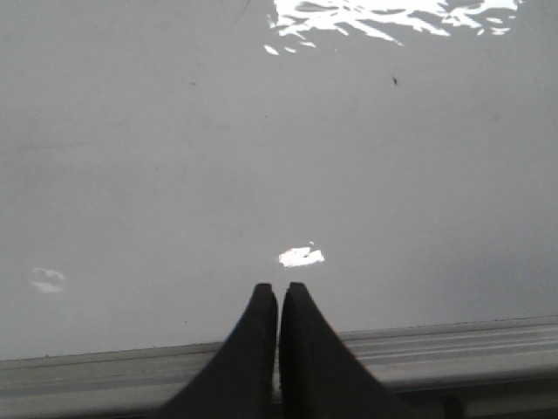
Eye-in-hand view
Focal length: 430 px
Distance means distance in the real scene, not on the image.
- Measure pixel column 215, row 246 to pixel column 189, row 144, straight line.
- Straight line: 3.9 cm.
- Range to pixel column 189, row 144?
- I'd estimate 15.9 cm.
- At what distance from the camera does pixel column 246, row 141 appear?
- It's roughly 15.9 cm from the lens.
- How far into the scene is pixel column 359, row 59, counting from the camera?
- It's roughly 16.5 cm from the lens.
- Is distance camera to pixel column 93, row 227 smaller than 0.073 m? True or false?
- false
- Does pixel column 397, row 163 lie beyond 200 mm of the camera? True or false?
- false
